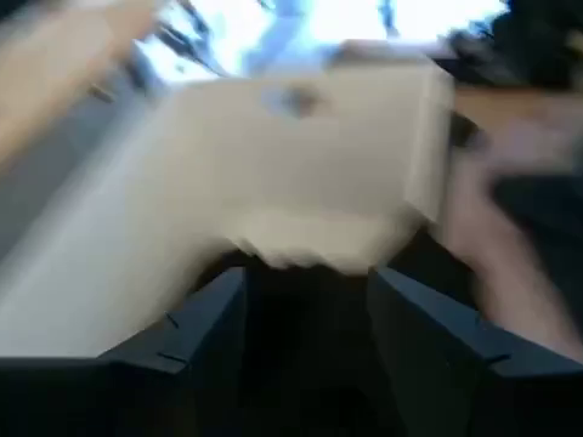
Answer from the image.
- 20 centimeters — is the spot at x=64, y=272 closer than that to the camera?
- No.
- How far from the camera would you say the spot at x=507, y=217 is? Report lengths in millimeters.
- 382 millimeters.
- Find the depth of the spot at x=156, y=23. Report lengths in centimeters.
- 105.2 centimeters.
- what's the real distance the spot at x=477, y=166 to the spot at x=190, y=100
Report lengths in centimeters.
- 31.8 centimeters.
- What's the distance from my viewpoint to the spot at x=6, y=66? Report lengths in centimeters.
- 106.4 centimeters.
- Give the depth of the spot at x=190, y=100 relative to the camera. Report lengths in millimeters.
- 444 millimeters.
